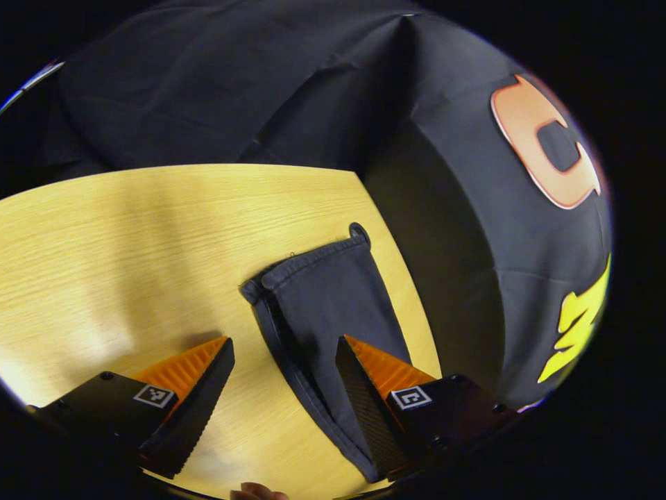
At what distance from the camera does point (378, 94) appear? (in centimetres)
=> 37.2 centimeters.
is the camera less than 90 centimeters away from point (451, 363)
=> Yes.
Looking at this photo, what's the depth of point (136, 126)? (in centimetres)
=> 26.5 centimeters.
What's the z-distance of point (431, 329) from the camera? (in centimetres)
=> 49.2 centimeters.
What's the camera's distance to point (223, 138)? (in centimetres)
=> 44.1 centimeters.
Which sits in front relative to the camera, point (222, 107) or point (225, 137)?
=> Point (222, 107).
